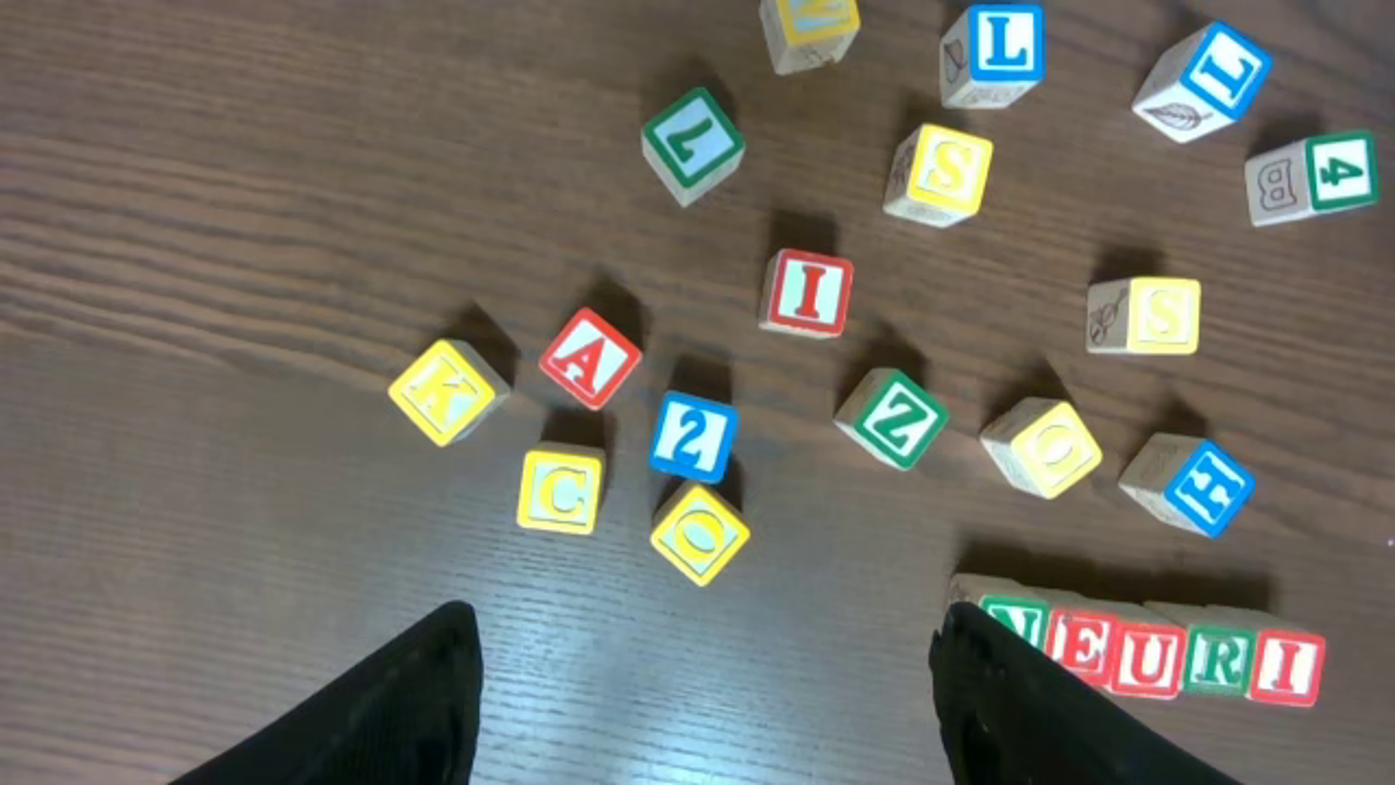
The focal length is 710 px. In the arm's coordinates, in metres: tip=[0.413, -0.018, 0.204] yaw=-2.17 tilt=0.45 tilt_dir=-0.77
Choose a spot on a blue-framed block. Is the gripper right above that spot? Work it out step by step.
Blue-framed block: at (670, 465)
Where the gripper would land: (662, 475)
Error right in the picture ≈ 0.003 m
Error up in the picture ≈ 0.004 m
Picture right, in the arm's axes = (cos(yaw), sin(yaw)) = (cos(-2.17), sin(-2.17)) = (-0.564, -0.826)
Picture up, in the arm's axes = (-sin(yaw), cos(yaw)) = (0.826, -0.564)
Move = error right * picture right + error up * picture up = 0.003 * (-0.564, -0.826) + 0.004 * (0.826, -0.564) = (0.002, -0.005) m
Goal = tip + move = (0.413, -0.018) + (0.002, -0.005) = (0.415, -0.023) m
Distance to move = sqrt(0.002^2 + (-0.005)^2) = 0.005 m
Lined up (within 0.02 m)? 0.005 < 0.02, so yes
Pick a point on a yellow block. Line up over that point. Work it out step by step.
Yellow block: at (700, 535)
Where the gripper would land: (662, 475)
Error right in the picture ≈ 0.016 m
Error up in the picture ≈ -0.023 m
Picture right, in the arm's axes = (cos(yaw), sin(yaw)) = (cos(-2.17), sin(-2.17)) = (-0.564, -0.826)
Picture up, in the arm's axes = (-sin(yaw), cos(yaw)) = (0.826, -0.564)
Move = error right * picture right + error up * picture up = 0.016 * (-0.564, -0.826) + (-0.023) * (0.826, -0.564) = (-0.028, 0.000) m
Goal = tip + move = (0.413, -0.018) + (-0.028, 0.000) = (0.385, -0.018) m
Distance to move = sqrt((-0.028)^2 + 0.000^2) = 0.028 m
Already lined up (within 0.02 m)? 0.028 >= 0.02, so no
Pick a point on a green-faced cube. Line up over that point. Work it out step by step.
Green-faced cube: at (689, 140)
Where the gripper would land: (662, 475)
Error right in the picture ≈ 0.010 m
Error up in the picture ≈ 0.129 m
Picture right, in the arm's axes = (cos(yaw), sin(yaw)) = (cos(-2.17), sin(-2.17)) = (-0.564, -0.826)
Picture up, in the arm's axes = (-sin(yaw), cos(yaw)) = (0.826, -0.564)
Move = error right * picture right + error up * picture up = 0.010 * (-0.564, -0.826) + 0.129 * (0.826, -0.564) = (0.101, -0.081) m
Goal = tip + move = (0.413, -0.018) + (0.101, -0.081) = (0.514, -0.099) m
Distance to move = sqrt(0.101^2 + (-0.081)^2) = 0.129 m
Already lined up (within 0.02 m)? 0.129 >= 0.02, so no
